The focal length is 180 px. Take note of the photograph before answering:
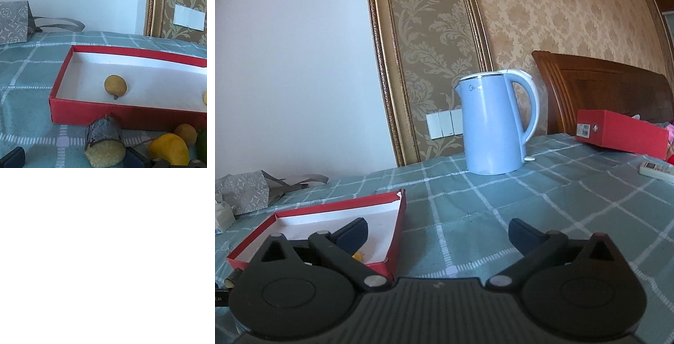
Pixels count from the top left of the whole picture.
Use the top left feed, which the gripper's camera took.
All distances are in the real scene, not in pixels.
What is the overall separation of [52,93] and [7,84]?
0.120 meters

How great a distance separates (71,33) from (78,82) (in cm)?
33.2

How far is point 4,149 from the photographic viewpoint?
0.474ft

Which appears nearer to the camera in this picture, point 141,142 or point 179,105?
point 141,142

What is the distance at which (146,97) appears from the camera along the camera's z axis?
0.826ft

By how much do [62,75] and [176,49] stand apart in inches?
16.33

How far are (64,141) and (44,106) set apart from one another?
6.5 cm

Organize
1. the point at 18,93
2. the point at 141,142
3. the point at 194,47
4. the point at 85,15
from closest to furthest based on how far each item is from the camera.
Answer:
1. the point at 141,142
2. the point at 18,93
3. the point at 194,47
4. the point at 85,15

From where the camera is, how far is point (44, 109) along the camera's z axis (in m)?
0.210

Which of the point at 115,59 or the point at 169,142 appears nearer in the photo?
the point at 169,142

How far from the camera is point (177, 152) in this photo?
0.454 feet

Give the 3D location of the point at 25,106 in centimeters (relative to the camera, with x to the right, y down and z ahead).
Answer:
(-10.0, 2.8, 21.0)

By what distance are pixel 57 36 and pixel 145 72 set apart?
31.5cm

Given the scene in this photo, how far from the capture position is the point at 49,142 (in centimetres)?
16.5

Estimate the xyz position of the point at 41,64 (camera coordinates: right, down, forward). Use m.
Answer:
(-0.118, -0.039, 0.329)

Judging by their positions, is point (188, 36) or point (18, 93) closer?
point (18, 93)

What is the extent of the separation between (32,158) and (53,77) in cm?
16.6

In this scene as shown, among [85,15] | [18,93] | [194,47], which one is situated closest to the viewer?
[18,93]

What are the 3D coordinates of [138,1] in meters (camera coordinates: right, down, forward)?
(0.165, -0.366, 0.714)

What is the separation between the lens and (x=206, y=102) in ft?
0.827

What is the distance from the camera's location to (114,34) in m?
0.583

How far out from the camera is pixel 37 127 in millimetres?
180

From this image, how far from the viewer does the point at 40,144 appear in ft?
0.527
